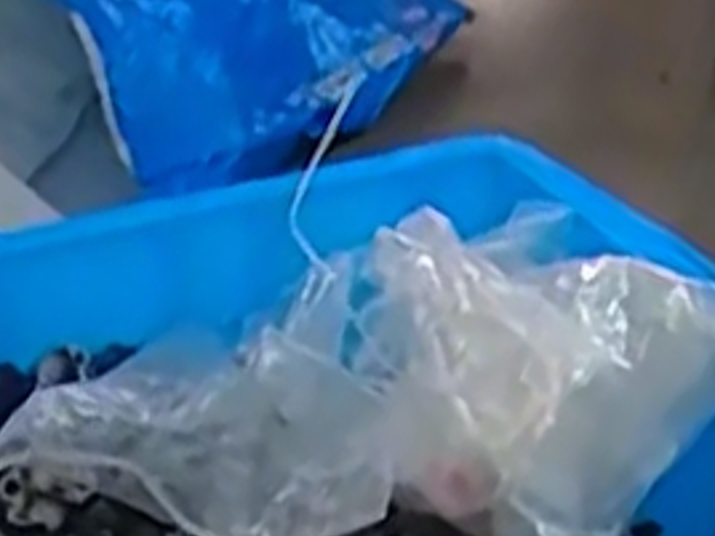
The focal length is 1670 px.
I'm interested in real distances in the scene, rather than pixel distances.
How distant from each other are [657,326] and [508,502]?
0.11 m

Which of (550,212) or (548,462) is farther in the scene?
(550,212)

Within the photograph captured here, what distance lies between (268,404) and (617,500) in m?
0.18

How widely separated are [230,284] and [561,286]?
193mm

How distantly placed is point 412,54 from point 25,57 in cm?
65.3

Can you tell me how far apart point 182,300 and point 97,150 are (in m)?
1.06

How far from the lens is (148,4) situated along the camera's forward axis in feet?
6.51

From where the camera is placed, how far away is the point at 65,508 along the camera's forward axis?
0.75 m

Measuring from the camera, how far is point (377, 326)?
0.88m

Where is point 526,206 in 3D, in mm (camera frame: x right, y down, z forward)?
(93, -33, 922)

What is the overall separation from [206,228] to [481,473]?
0.21 metres

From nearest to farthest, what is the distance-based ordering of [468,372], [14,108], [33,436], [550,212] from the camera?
1. [33,436]
2. [468,372]
3. [550,212]
4. [14,108]

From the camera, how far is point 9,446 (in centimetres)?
72.5

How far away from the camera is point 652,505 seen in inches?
34.92

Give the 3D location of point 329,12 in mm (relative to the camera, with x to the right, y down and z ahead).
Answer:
(-38, -356, 2374)

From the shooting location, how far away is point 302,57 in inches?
91.80

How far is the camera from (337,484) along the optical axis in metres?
0.75

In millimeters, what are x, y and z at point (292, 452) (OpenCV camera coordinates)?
(-30, 83, 754)

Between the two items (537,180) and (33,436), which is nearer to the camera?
(33,436)

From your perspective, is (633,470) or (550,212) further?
(550,212)

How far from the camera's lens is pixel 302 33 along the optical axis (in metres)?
2.35

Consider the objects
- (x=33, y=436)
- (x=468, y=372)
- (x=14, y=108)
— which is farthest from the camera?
(x=14, y=108)

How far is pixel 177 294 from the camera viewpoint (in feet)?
2.92
